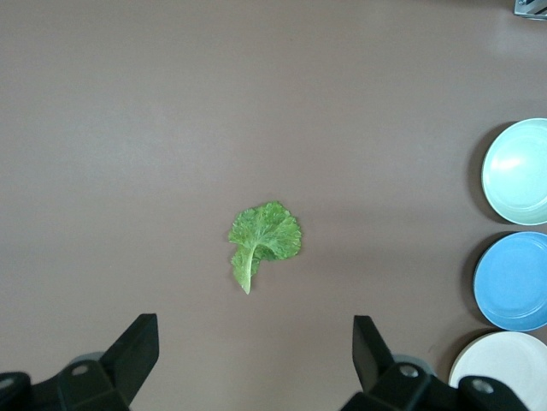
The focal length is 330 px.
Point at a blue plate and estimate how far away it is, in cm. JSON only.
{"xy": [509, 286], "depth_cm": 64.9}
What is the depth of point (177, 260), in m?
0.62
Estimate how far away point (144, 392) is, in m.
0.64
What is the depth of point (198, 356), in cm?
64.1
